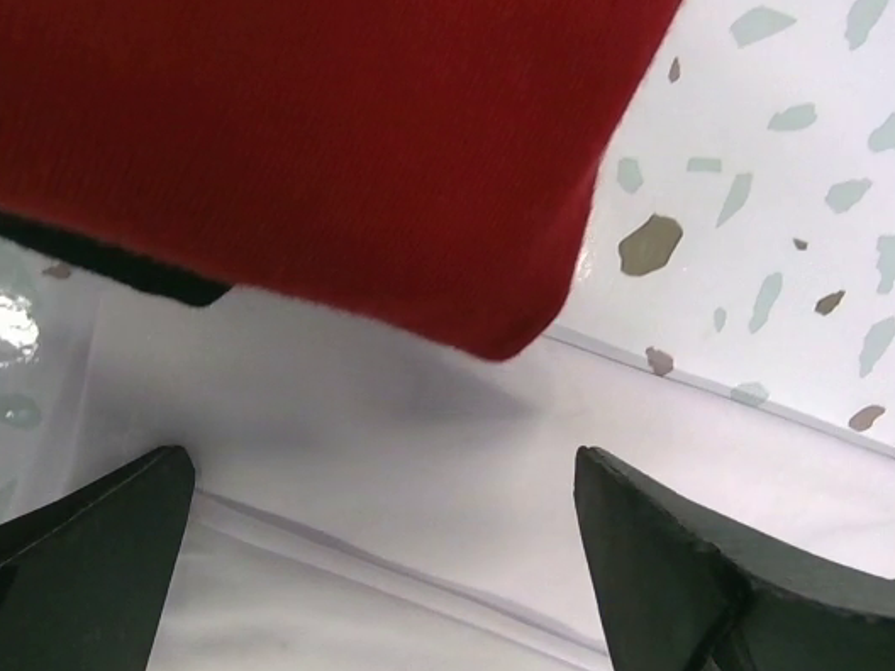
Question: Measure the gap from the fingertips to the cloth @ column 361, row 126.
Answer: 95 mm

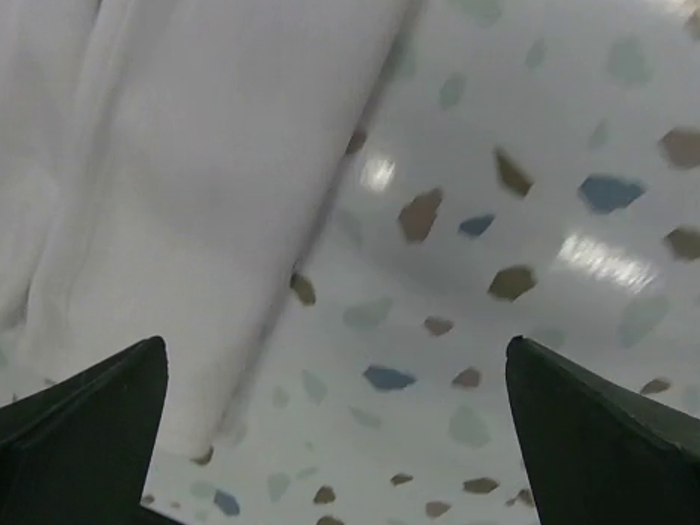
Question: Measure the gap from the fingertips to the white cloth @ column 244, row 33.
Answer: 108 mm

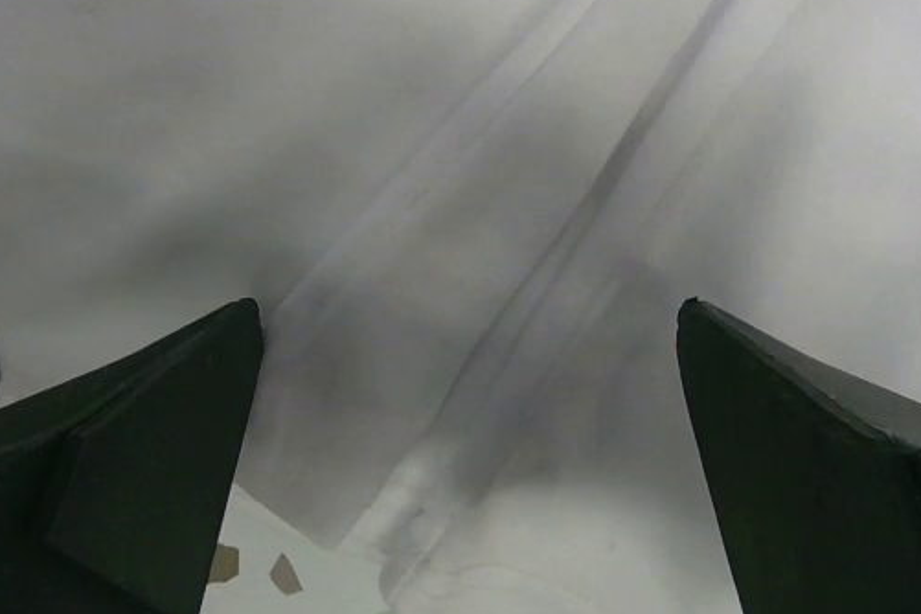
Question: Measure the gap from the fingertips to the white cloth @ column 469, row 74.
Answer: 50 mm

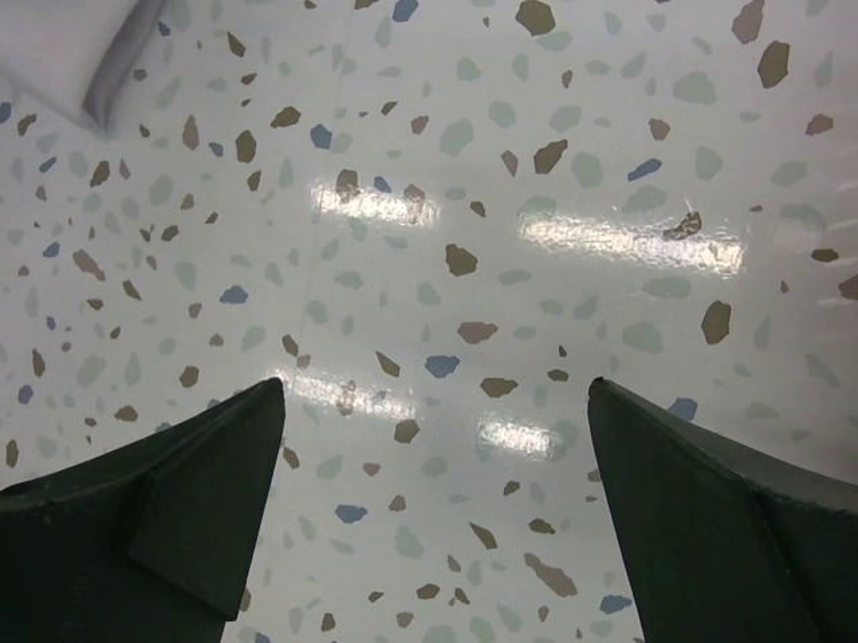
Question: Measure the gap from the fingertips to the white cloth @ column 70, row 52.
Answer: 357 mm

